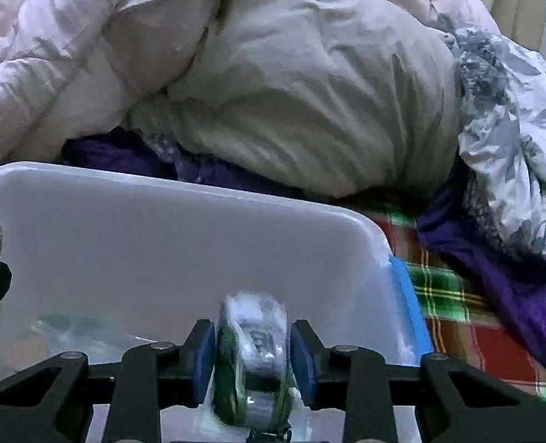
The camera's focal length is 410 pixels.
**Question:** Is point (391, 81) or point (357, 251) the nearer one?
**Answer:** point (357, 251)

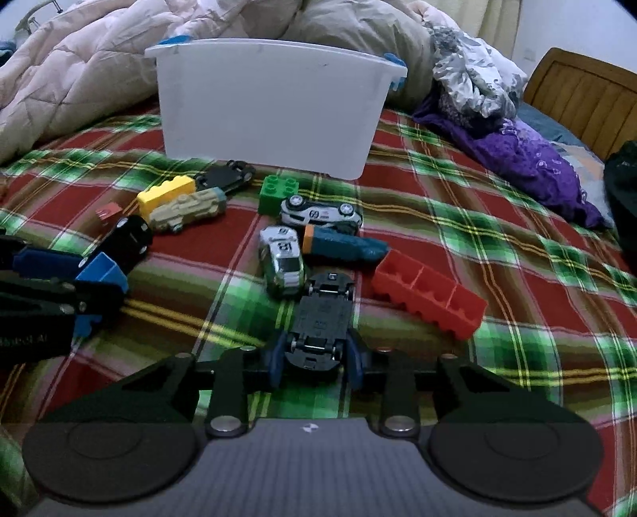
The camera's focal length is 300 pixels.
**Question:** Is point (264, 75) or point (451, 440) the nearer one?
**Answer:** point (451, 440)

